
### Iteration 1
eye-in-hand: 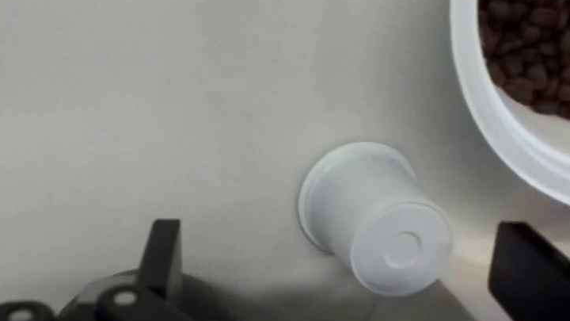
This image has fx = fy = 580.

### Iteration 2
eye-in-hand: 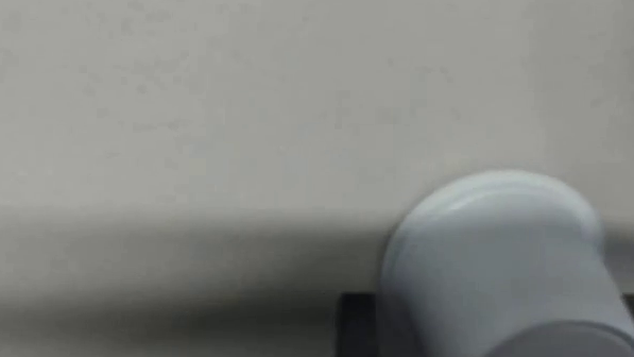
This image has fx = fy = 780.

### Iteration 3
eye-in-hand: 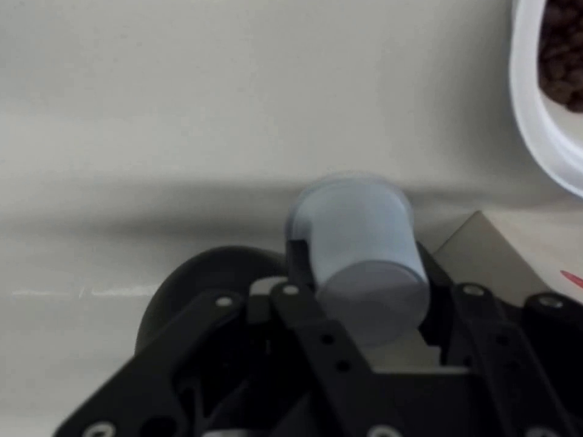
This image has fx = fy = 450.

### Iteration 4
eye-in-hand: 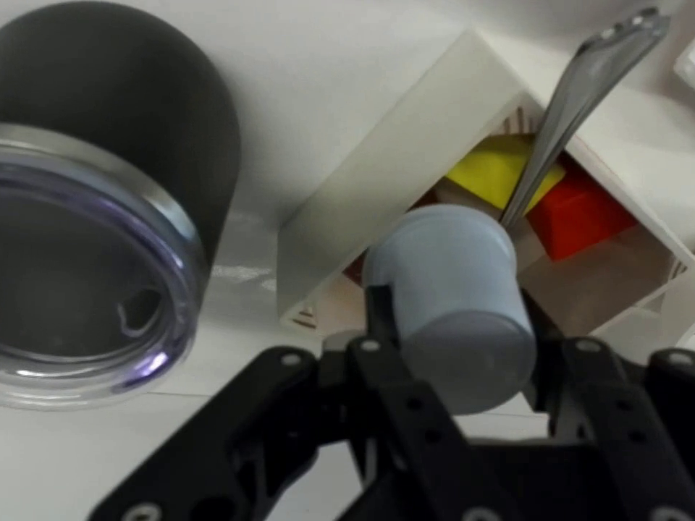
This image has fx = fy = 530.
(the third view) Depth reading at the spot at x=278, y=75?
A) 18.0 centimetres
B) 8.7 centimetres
A
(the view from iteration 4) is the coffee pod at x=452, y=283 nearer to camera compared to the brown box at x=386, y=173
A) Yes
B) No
A
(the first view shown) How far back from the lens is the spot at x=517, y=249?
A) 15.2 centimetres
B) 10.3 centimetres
A
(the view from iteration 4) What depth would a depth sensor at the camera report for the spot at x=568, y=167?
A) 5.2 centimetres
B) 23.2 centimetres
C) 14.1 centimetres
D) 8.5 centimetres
B
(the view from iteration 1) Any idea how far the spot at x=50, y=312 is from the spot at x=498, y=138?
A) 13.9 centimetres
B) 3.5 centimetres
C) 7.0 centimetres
A
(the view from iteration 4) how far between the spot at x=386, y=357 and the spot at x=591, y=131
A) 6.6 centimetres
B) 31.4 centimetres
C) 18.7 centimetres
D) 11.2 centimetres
C
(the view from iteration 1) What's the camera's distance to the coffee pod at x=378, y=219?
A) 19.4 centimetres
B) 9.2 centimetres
A
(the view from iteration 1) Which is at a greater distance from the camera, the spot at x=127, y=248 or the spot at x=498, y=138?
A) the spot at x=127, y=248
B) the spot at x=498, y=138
A
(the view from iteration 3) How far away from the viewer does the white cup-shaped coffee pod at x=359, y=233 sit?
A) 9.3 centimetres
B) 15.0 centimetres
B
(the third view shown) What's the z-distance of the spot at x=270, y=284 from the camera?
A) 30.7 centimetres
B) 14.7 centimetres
B
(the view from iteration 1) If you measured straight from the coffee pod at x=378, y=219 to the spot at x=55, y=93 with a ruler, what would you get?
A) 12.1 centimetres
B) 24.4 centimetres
A
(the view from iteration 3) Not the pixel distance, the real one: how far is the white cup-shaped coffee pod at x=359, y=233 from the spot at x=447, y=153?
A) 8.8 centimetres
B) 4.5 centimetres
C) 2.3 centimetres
A
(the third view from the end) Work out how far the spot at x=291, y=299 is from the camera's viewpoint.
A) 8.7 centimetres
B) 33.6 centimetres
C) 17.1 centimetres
C
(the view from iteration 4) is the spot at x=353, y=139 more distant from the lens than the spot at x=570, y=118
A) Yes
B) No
A
